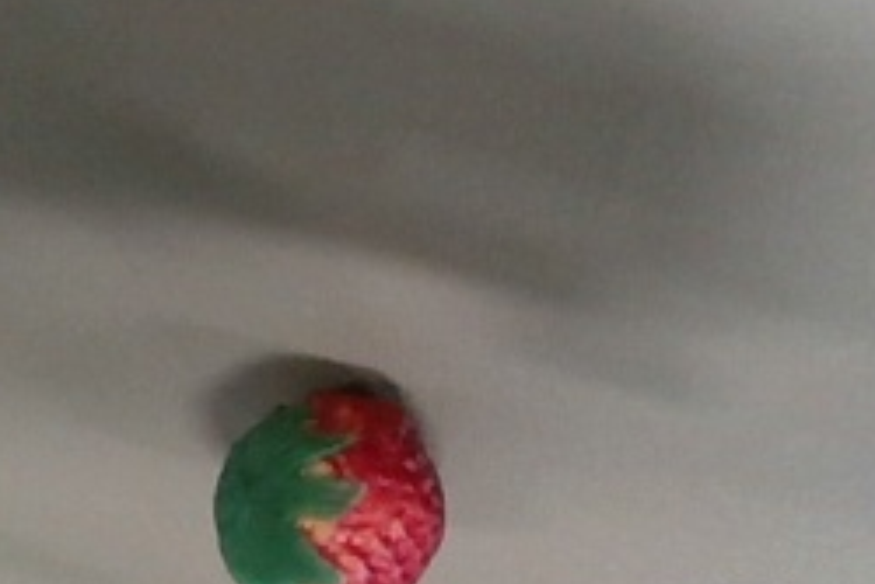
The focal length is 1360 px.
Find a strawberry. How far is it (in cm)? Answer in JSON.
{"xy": [327, 491], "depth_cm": 19.0}
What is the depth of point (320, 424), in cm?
19.5
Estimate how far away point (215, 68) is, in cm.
17.0
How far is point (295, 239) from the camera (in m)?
0.18
